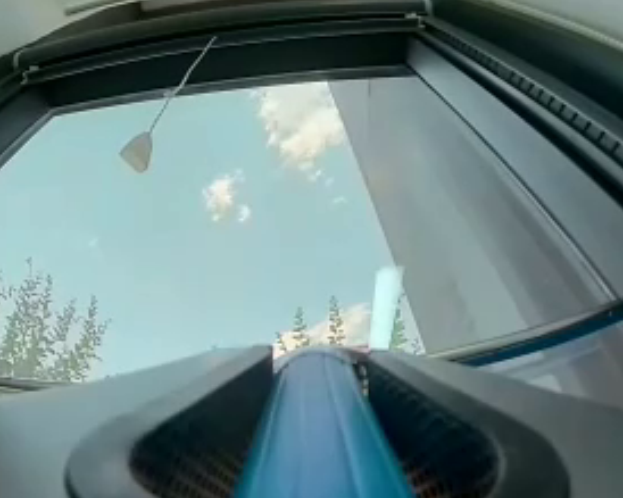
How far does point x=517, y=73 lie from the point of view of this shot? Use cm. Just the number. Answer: 25.9
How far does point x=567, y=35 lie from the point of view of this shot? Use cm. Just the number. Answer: 23.1
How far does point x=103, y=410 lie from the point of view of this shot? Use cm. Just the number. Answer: 6.6
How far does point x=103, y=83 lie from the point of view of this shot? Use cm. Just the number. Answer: 46.7
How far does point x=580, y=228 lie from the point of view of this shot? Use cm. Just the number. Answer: 21.8
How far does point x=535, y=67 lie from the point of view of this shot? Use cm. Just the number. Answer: 26.0
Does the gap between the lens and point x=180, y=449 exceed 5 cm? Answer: yes
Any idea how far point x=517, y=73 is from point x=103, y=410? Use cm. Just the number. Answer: 35.8
